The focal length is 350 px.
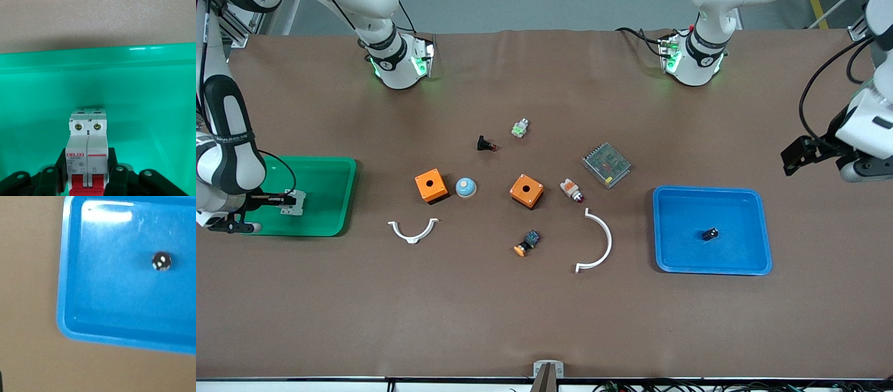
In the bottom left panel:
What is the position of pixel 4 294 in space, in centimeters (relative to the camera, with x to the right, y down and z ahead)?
(-16.8, -0.1, 64.6)

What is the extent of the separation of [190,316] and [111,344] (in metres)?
0.141

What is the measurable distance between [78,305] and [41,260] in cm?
10.2

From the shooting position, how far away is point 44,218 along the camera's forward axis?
0.607m

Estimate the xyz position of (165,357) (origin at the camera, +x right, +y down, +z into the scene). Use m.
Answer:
(0.117, 0.109, 0.609)

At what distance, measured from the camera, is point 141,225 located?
1.888 feet

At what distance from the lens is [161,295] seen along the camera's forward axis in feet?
1.937

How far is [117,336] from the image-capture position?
594mm

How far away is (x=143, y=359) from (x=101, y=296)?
132 mm

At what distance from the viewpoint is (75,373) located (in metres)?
0.646

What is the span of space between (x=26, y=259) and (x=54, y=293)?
7.8 cm

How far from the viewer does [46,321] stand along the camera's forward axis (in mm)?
639

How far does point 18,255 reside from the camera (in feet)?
2.060

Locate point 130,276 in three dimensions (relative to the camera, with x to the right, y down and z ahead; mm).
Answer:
(57, -31, 595)

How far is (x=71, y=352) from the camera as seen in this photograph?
0.641m

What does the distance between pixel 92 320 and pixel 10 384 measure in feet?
0.658

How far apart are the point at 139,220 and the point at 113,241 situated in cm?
5.6

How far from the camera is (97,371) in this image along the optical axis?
0.637 metres
